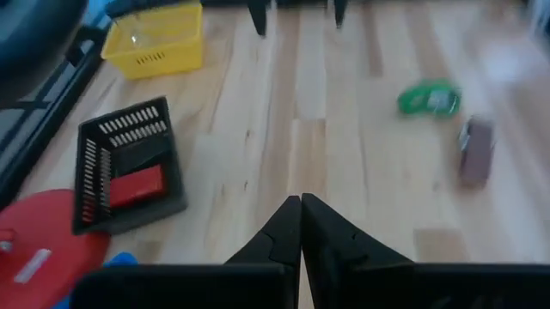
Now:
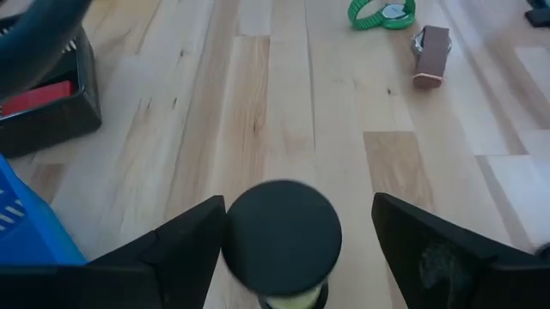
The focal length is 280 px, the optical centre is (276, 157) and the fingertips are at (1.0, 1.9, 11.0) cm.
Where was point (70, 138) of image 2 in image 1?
[163, 217]
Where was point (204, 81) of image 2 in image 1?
[270, 165]
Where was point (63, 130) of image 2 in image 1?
[160, 213]
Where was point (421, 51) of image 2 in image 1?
[467, 150]
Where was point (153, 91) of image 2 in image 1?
[226, 173]
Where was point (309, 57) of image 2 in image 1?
[362, 144]
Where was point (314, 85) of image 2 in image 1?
[368, 175]
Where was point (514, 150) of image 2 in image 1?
out of view
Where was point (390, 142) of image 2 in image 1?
[438, 240]
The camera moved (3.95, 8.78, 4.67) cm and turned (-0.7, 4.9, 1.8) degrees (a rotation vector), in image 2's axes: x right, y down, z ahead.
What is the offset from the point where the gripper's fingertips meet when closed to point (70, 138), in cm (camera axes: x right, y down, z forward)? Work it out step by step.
Match in image 1: (163, 217)
Lens distortion: small
Corrected for the turn = (163, 217) rotated by (0.7, -4.9, -1.8) degrees = (136, 220)
Disparity in y = 220 − 138 = 82 px
Pixels from centre = 220 − 157 = 63 px
Depth = (focal length × move down − pixels from centre × move ahead) / disparity = (280 × 8.78 − 63 × 4.67) / 82 = (2458.4 − 294.21) / 82 = 2164.19 / 82 = 26.4 cm
Right of the camera ≈ -19.8 cm
Down from the camera ≈ -1.8 cm
Offset = (right, down, depth) − fingertips = (-19.8, -1.8, 26.4) − (1.0, 1.9, 11.0) = (-20.8, -3.7, 15.4) cm
Is that point where the fingertips would close? no
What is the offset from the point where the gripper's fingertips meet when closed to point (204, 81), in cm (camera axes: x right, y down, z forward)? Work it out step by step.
Match in image 1: (270, 165)
Lens distortion: small
Corrected for the turn = (270, 165) rotated by (0.7, -4.9, -1.8) degrees = (246, 162)
Disparity in y = 162 − 81 = 81 px
Pixels from centre = 162 − 157 = 5 px
Depth = (focal length × move down − pixels from centre × move ahead) / disparity = (280 × 8.78 − 5 × 4.67) / 81 = (2458.4 − 23.35) / 81 = 2435.05 / 81 = 30.1 cm
Right of the camera = (x − centre x) × depth / focal length = (204 − 276) × 30.1 / 280 = -7.7 cm
Down from the camera = (y − centre y) × depth / focal length = (81 − 157) × 30.1 / 280 = -8.2 cm
Offset = (right, down, depth) − fingertips = (-7.7, -8.2, 30.1) − (1.0, 1.9, 11.0) = (-8.7, -10.1, 19.1) cm
Is that point where the fingertips would close? no
